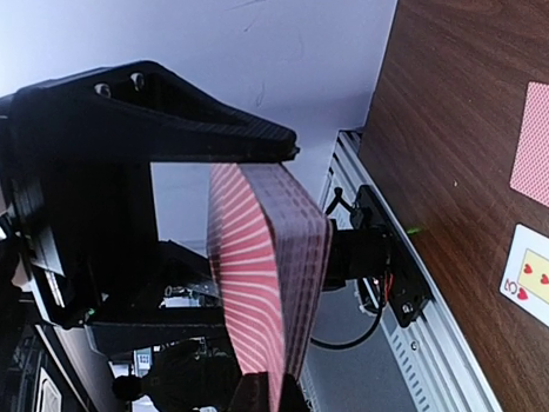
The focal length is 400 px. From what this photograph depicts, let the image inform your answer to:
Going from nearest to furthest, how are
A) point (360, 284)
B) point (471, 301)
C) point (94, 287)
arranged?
point (94, 287) < point (471, 301) < point (360, 284)

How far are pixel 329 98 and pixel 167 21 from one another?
0.26 meters

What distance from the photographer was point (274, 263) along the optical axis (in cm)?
8.5

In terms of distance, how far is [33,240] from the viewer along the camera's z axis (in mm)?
128

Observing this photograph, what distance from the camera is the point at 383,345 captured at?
0.50 m

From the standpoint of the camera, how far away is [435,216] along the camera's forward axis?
15.74 inches

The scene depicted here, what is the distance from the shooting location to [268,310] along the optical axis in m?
0.10

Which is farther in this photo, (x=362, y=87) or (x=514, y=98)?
(x=362, y=87)

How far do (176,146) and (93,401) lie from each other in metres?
5.38

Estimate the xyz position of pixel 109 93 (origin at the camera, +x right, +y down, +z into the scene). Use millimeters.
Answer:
(-54, -36, 119)

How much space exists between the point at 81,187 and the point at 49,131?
0.094 ft

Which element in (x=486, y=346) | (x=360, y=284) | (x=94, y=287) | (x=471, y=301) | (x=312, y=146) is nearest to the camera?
(x=94, y=287)

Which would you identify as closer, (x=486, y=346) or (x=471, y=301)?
(x=486, y=346)

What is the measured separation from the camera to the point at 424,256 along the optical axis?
0.42 meters

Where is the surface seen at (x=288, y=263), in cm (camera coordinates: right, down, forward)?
(0.3, 1.2, 8.6)

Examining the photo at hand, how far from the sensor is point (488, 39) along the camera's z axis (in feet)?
0.98

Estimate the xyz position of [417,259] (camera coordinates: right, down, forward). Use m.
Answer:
(0.163, 0.062, 0.432)

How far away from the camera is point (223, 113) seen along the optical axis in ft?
0.43

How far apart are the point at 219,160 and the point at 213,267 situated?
0.06 m

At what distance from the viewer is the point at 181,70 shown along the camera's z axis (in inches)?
20.17

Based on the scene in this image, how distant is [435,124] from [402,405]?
0.34 m

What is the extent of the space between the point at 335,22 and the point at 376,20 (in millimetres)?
61

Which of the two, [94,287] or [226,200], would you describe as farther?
[94,287]
